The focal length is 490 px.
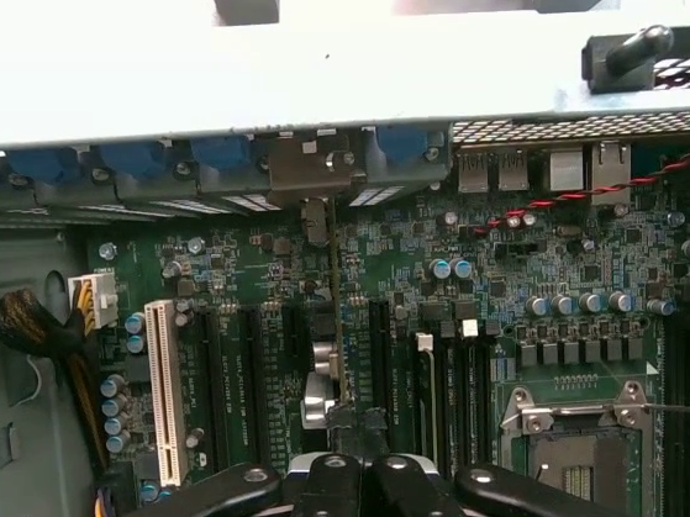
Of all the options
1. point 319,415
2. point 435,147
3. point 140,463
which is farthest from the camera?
point 140,463

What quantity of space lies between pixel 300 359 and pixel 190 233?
7.9cm

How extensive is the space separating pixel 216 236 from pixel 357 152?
126 millimetres

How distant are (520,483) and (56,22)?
0.277 m

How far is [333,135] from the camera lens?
0.386 feet

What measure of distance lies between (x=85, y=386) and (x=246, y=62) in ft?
0.629

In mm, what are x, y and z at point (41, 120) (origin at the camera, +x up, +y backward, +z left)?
(22, -76, 49)

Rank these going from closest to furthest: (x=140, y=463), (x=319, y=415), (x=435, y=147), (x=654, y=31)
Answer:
(x=654, y=31), (x=435, y=147), (x=319, y=415), (x=140, y=463)

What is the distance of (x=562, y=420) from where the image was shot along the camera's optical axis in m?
0.238

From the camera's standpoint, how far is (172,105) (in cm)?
7.7

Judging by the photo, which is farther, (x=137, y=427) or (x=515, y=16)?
(x=137, y=427)

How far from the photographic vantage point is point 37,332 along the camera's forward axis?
160 millimetres

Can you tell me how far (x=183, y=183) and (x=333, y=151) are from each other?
3.8cm

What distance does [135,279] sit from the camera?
22.6 cm

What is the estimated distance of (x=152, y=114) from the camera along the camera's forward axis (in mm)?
77

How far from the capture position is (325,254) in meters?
0.230

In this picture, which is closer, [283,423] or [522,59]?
[522,59]

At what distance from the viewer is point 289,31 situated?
78 mm

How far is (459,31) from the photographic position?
79 millimetres

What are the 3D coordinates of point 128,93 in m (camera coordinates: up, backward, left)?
(0.026, -0.077, 0.035)

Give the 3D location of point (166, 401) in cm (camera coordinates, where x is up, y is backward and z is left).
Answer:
(-6.5, -21.6, 8.2)

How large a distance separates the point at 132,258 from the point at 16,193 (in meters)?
0.111

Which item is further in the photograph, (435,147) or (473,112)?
(435,147)
